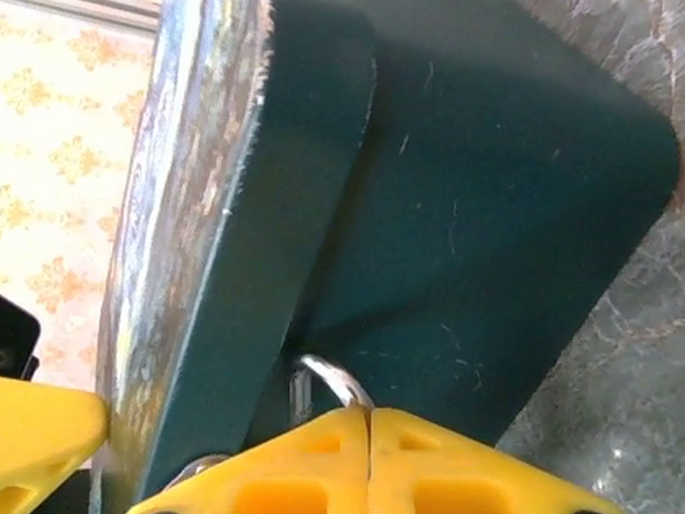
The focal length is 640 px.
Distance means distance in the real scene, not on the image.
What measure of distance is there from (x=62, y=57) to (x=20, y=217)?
0.196 m

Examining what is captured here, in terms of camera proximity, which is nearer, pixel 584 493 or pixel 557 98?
pixel 584 493

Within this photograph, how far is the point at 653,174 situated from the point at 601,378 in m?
0.039

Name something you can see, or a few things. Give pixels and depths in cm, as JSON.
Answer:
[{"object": "padlock", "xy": [329, 383], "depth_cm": 10.0}]

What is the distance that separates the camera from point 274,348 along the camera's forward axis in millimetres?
98

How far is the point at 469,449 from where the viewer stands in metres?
0.079

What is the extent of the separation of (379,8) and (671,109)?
0.055m

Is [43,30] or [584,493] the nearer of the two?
[584,493]

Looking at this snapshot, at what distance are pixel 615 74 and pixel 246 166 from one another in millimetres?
81

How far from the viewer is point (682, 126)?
10.5 cm

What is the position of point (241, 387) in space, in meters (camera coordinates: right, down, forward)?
(-0.016, 0.020, 0.103)

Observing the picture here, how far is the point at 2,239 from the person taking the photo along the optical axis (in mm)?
677

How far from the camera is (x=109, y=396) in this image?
0.603 ft

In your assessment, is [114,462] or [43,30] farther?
[43,30]

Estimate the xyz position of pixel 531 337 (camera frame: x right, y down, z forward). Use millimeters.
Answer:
(36, 15, 120)

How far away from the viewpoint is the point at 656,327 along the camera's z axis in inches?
4.20

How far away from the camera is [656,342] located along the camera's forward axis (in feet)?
0.350

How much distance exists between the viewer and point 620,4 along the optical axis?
11.9 centimetres
